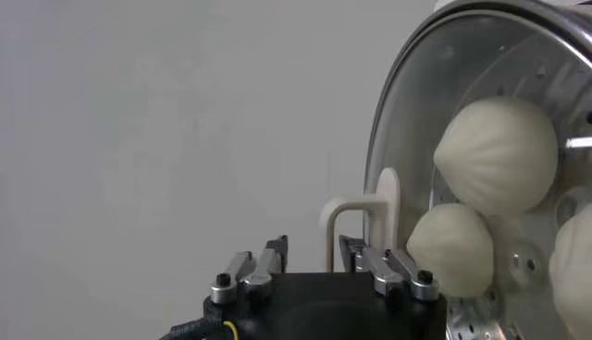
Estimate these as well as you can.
[request] How far away does the surface at (x=124, y=269) sit from the point where this was shot? Use inches. Leave out the unit.
[reply] 19.4
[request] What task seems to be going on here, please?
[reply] Handling a steamer lid
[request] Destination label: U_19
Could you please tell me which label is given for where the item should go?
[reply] U_19
[request] Length of the straight line joining the surface at (x=138, y=171) and the baozi at (x=499, y=151)? Use inches. Leave out the unit.
[reply] 19.4
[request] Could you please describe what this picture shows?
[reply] A robot gripper is beside the cream-coloured handle of a clear lid, with white, pleated bun-shaped items and a perforated metal surface visible on the right against a plain grey background.
[request] Which has the larger depth value, the surface at (x=138, y=171) or the baozi at (x=499, y=151)?
[reply] surface at (x=138, y=171)
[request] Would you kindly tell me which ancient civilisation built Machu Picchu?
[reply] Machu Picchu was built by the Inca civilisation.
[request] what is distance of the surface at (x=31, y=53) to the camera
Use inches. Leave out the unit.
[reply] 18.9
